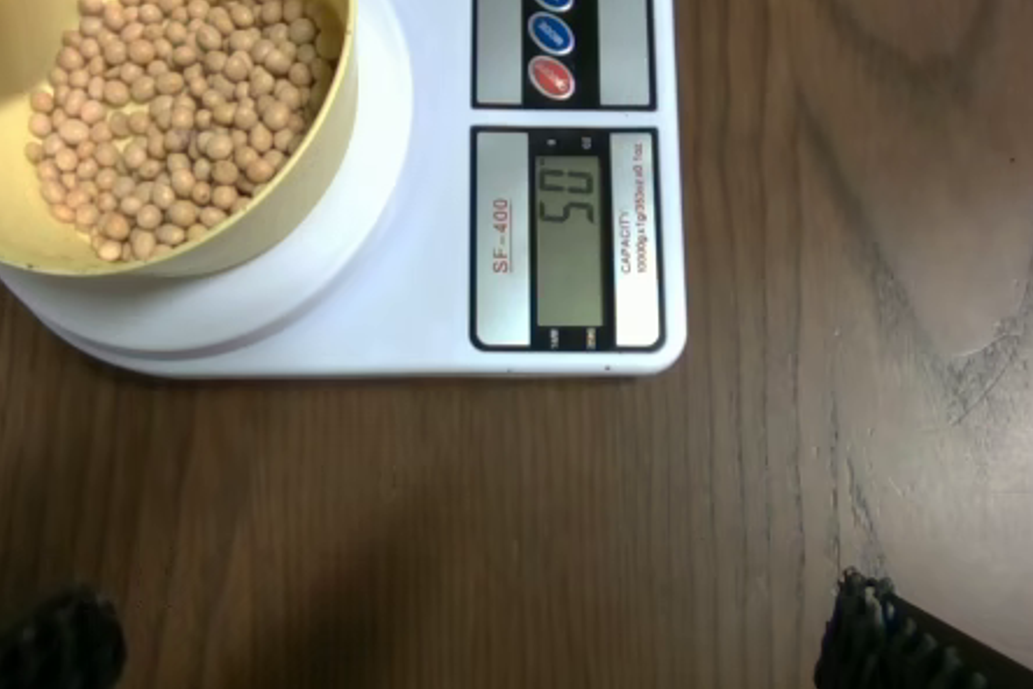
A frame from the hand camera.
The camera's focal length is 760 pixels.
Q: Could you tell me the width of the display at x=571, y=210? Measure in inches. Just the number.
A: 0.7
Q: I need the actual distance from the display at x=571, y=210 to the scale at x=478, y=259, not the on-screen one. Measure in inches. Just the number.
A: 1.2
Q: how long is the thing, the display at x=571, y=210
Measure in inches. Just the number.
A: 2.0
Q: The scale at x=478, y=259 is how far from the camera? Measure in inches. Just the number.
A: 8.5
